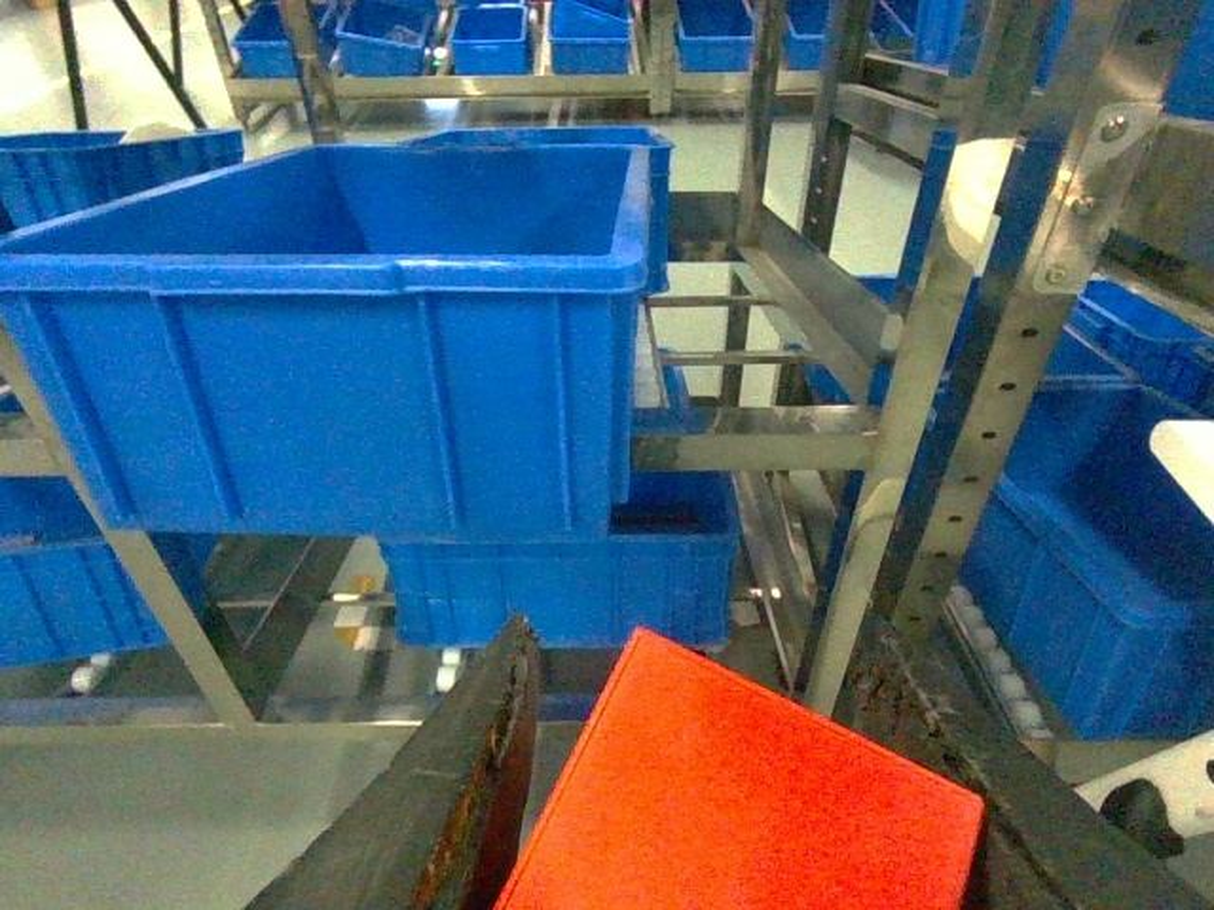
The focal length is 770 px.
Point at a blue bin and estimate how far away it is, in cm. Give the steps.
Location: (431, 298)
Opposite edges: (15, 339), (633, 345)
Apparent span = sqrt((633 - 15)**2 + (345 - 339)**2) = 618 px
Real span ~ 32.6 cm
Distance = focal length * real span / apparent span = 770 * 32.6 / 618 = 40.6 cm
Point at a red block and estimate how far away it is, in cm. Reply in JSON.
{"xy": [706, 795], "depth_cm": 6.7}
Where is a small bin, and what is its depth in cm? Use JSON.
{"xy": [1089, 567], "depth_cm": 70.5}
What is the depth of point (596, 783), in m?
0.07
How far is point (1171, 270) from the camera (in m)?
0.52
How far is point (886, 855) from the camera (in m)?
0.07
